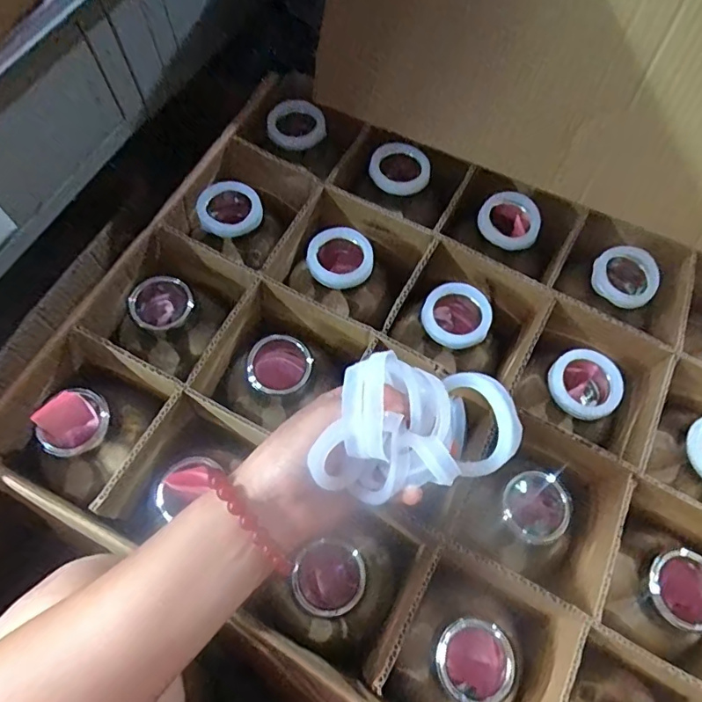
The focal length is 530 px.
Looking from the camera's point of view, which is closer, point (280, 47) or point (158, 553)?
point (158, 553)

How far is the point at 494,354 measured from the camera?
51.0 centimetres

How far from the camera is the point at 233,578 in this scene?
0.28m

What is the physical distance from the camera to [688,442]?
16.19 inches

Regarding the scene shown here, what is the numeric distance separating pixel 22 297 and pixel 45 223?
7.6 cm

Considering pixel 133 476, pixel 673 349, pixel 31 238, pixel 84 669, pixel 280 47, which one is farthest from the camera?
pixel 280 47

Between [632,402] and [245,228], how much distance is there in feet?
1.22

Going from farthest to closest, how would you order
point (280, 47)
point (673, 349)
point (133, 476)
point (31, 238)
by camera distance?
1. point (280, 47)
2. point (31, 238)
3. point (673, 349)
4. point (133, 476)

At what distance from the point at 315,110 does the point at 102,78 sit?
20.1 centimetres

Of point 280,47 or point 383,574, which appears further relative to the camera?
point 280,47

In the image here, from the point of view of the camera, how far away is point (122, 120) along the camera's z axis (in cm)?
53.2

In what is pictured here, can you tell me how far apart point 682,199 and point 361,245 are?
0.920 feet

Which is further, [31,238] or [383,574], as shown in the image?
[31,238]

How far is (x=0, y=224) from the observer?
0.45 meters

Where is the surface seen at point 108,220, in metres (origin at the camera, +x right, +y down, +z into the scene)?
(-0.264, -0.142, 0.575)

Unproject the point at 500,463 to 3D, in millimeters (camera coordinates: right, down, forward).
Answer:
(82, 62, 290)

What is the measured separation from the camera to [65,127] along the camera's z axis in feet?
1.61

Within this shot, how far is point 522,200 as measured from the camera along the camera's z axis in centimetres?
48.4

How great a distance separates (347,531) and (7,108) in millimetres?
445

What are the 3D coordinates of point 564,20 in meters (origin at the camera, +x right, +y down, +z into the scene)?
(0.175, -0.271, 0.433)

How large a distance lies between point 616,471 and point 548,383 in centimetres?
8.2

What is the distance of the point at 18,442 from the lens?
0.42 metres

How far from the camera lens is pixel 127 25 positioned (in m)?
0.50
